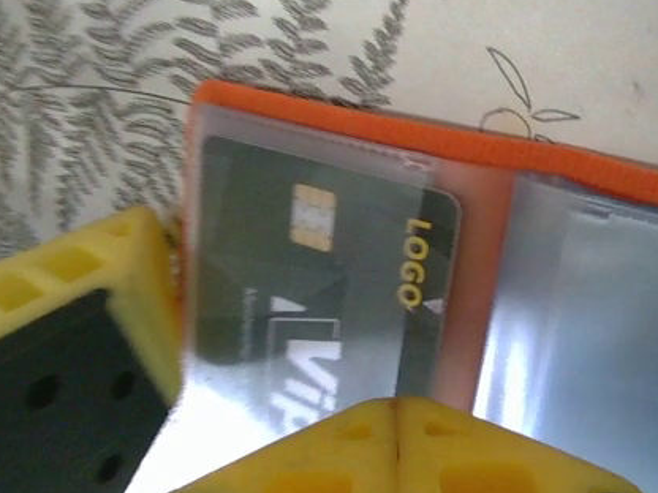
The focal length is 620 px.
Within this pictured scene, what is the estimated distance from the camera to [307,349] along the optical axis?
123mm

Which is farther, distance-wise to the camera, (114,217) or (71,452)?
(114,217)

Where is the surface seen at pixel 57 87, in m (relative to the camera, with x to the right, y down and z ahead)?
(-0.068, -0.040, 0.159)

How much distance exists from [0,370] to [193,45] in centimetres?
7.2

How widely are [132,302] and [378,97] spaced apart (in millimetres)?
57

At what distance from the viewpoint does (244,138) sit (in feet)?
0.40

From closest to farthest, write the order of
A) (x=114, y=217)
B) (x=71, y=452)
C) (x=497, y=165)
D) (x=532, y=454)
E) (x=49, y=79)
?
(x=532, y=454)
(x=497, y=165)
(x=71, y=452)
(x=114, y=217)
(x=49, y=79)

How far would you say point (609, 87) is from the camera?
8.7 centimetres

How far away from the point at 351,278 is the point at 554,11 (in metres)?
0.06

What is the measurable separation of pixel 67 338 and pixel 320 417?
49 millimetres

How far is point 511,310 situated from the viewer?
9.9 cm

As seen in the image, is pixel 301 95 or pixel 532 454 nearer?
pixel 532 454

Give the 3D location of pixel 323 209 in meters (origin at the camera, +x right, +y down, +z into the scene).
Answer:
(-0.001, -0.007, 0.113)

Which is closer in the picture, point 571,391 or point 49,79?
point 571,391

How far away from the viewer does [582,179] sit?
8.9 centimetres

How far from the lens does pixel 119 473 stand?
0.13m

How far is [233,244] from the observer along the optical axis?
0.13m

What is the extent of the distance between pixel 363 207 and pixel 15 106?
0.11 metres

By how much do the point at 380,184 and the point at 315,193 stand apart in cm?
1.4

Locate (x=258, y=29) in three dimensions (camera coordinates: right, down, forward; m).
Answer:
(-0.014, -0.043, 0.120)

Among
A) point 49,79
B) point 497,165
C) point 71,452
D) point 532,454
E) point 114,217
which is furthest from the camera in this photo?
point 49,79

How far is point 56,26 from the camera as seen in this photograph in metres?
0.15

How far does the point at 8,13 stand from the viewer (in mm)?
163
